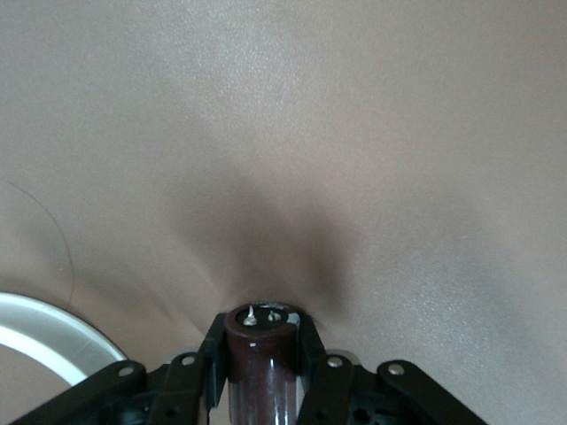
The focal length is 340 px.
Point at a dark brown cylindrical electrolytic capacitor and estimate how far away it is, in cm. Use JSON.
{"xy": [260, 328], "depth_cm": 13.4}
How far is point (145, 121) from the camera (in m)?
0.14
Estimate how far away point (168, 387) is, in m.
0.10
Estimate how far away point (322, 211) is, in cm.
14.6
